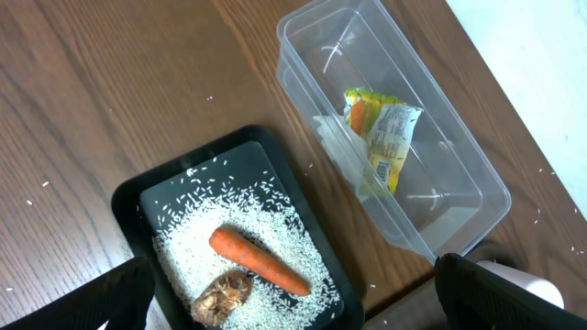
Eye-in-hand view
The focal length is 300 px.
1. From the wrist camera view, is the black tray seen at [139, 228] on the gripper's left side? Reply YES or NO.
YES.
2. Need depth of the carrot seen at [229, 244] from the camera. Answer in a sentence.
It's about 13.1 inches away.
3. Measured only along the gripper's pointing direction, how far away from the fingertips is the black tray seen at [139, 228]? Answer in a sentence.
That'd be 7.8 inches.
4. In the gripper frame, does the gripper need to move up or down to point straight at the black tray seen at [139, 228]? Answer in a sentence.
You'd move down.
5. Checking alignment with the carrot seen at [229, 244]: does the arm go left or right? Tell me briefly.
Left, no doubt.
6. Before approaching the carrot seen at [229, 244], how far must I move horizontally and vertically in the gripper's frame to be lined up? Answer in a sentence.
Move the gripper 2.9 inches to the left and 6.0 inches down.
